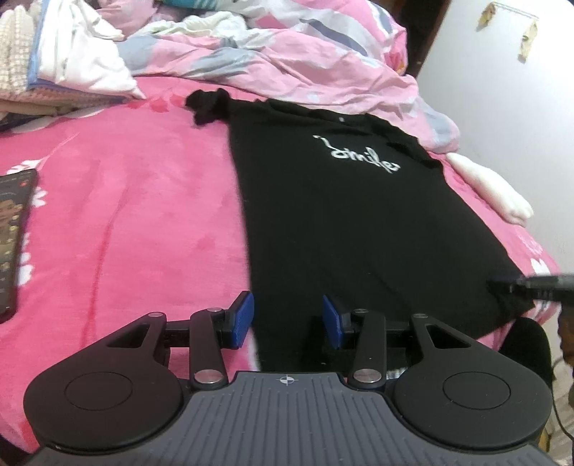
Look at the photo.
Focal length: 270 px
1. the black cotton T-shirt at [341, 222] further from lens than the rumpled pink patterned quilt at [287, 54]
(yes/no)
No
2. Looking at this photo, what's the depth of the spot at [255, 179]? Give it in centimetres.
About 27.8cm
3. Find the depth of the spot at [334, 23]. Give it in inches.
About 26.2in
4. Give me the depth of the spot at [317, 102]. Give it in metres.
About 0.571m
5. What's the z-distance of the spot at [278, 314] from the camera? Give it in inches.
About 6.7in
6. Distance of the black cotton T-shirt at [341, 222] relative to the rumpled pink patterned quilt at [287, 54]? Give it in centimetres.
About 57.1cm
